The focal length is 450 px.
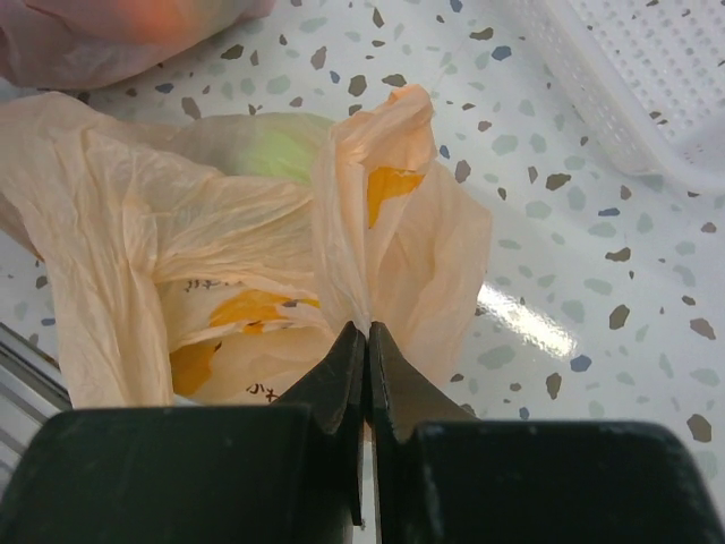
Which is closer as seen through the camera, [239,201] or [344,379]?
[344,379]

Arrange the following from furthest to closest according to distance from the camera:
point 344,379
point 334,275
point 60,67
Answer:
point 60,67 → point 334,275 → point 344,379

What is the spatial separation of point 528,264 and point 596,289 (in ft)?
0.18

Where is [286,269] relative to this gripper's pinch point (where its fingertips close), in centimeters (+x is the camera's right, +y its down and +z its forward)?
(-4.2, -2.3, 7.8)

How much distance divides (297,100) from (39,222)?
214mm

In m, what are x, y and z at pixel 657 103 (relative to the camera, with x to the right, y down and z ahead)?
(0.222, -0.136, 0.341)

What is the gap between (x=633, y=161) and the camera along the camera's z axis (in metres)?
0.30

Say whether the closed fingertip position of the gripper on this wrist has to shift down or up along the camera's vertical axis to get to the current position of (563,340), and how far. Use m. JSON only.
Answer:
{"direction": "down", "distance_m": 0.029}

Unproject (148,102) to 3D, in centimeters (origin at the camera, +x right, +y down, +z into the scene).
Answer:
(-18.9, -15.0, 37.4)

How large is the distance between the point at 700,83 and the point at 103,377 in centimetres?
44.9

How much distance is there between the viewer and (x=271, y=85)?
36.8 cm

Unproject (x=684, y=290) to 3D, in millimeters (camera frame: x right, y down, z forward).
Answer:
(236, 9, 333)

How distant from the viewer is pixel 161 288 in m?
0.23

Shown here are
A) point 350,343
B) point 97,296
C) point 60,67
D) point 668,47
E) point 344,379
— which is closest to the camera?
point 344,379

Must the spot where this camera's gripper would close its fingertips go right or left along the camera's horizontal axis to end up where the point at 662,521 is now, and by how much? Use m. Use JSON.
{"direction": "right", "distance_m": 0.020}

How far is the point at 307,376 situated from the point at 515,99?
1.089 feet

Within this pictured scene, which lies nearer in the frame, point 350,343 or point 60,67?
point 350,343

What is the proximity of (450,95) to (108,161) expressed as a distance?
0.25m

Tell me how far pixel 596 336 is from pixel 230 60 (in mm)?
369

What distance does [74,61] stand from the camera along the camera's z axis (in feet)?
1.03

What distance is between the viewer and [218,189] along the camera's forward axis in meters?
0.23

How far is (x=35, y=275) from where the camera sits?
367 mm

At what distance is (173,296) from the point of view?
0.23 metres

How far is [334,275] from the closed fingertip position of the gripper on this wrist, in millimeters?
22

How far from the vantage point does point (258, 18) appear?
0.37 meters

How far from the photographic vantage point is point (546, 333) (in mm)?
337

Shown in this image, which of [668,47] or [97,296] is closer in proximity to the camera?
[97,296]
